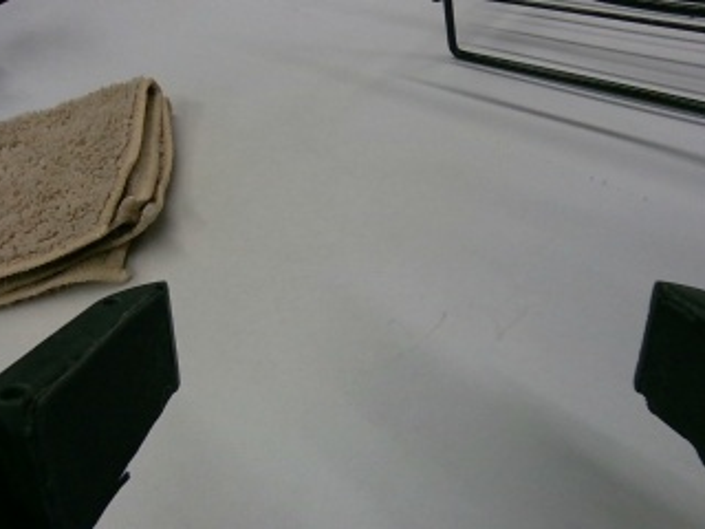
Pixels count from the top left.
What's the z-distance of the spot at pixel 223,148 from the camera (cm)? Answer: 24.6
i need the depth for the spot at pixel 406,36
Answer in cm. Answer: 27.5
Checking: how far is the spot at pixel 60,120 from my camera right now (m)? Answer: 0.265
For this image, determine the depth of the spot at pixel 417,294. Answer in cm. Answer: 16.4
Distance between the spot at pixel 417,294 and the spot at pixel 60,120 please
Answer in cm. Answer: 22.8
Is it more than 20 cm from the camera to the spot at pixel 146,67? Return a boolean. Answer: True
